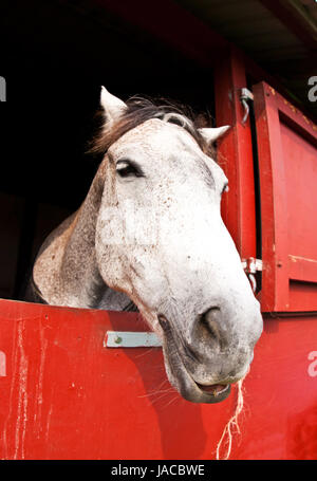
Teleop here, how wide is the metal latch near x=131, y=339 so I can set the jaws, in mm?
That'd be about 40 mm.
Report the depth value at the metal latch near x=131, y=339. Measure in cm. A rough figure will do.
Estimated at 116 cm.
